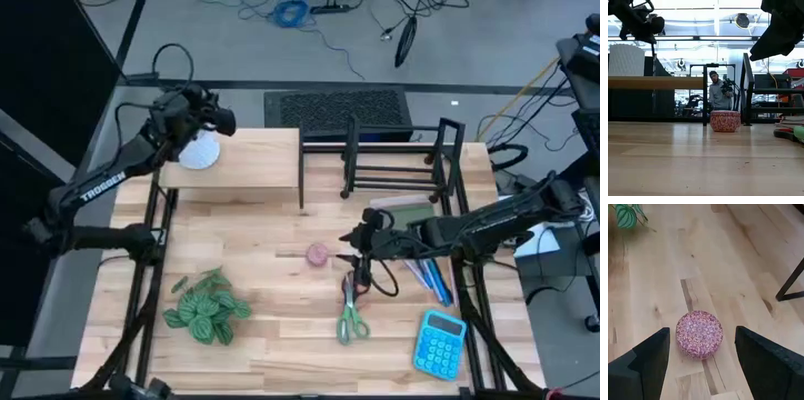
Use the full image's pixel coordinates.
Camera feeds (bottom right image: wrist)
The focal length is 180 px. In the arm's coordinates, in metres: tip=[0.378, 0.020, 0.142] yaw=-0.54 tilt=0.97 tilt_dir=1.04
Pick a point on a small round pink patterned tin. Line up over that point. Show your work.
Small round pink patterned tin: at (699, 333)
Going straight down, the gripper lands at: (695, 382)
Offset right in the image ≈ 0.005 m
Offset up in the image ≈ 0.051 m
Image right, in the arm's axes = (cos(yaw), sin(yaw)) = (cos(-0.54), sin(-0.54)) = (0.858, -0.514)
Image up, in the arm's axes = (-sin(yaw), cos(yaw)) = (0.514, 0.858)
Move = offset right × image right + offset up × image up = 0.005 × (0.858, -0.514) + 0.051 × (0.514, 0.858) = (0.031, 0.041) m
Target = tip + move = (0.378, 0.020) + (0.031, 0.041) = (0.409, 0.061) m
Length of the move = √(0.031² + 0.041²) = 0.051 m
Lined up already (within 0.02 m)? 0.051 ≥ 0.02, so no
